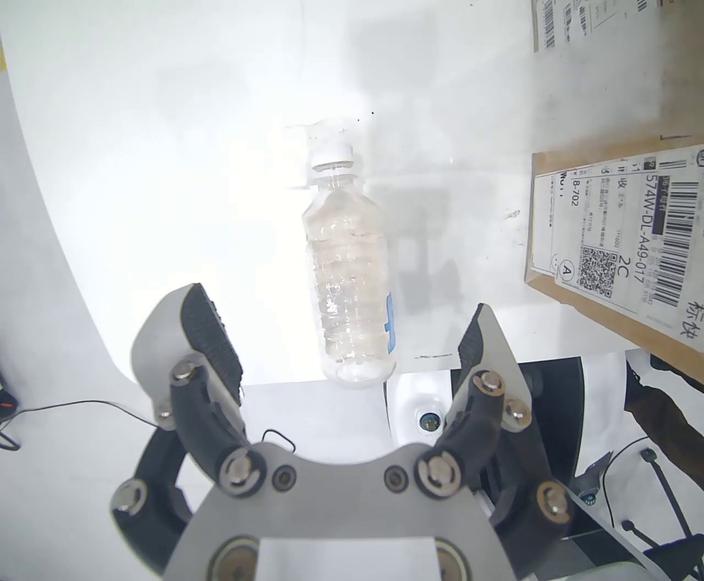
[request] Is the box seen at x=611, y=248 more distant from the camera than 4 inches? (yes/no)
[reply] yes
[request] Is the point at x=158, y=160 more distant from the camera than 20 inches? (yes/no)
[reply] no
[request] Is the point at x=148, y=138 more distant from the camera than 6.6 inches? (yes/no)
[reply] yes
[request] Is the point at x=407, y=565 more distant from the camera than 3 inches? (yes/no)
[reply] no
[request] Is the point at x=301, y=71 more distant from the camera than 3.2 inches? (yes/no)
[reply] yes
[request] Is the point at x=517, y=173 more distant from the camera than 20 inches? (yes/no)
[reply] no
